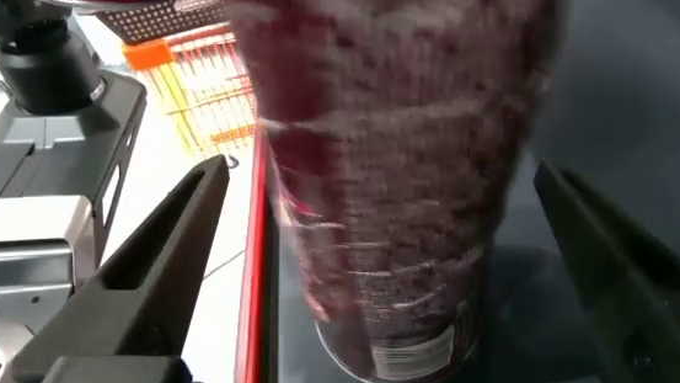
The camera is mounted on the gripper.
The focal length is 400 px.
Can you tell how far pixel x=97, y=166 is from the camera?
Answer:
41.5 cm
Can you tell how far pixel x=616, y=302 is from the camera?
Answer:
8.4 cm
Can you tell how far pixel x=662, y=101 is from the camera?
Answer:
23.7 cm
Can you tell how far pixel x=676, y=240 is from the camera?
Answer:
17.9 cm
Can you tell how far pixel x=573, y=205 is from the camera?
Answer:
9.9 cm
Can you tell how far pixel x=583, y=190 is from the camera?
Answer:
10.1 cm
